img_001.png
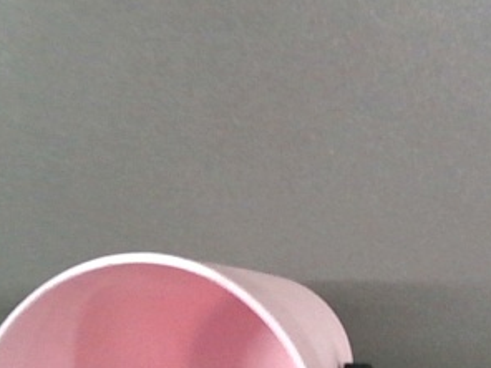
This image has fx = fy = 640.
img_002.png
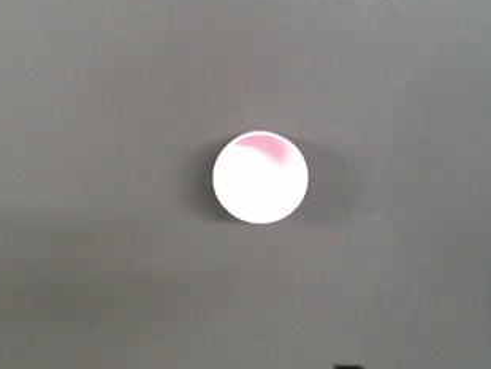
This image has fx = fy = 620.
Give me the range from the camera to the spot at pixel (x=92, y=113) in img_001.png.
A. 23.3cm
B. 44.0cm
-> A.
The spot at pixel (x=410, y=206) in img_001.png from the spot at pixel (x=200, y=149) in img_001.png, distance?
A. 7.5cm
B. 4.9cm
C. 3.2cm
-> A.
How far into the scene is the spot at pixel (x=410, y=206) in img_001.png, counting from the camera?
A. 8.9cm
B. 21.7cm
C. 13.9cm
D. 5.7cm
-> B.
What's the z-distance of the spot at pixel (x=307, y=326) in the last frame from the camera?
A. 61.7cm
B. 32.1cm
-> A.
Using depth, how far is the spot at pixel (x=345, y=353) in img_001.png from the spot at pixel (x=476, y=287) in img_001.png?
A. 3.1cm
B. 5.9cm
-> B.
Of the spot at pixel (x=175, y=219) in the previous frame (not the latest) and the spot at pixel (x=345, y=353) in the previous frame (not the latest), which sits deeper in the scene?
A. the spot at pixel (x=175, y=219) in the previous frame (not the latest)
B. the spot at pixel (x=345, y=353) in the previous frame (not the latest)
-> A.
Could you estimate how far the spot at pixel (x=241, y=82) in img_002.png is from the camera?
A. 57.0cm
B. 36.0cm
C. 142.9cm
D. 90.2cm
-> A.
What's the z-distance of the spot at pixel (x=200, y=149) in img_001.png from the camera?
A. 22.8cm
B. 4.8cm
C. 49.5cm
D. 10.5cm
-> A.
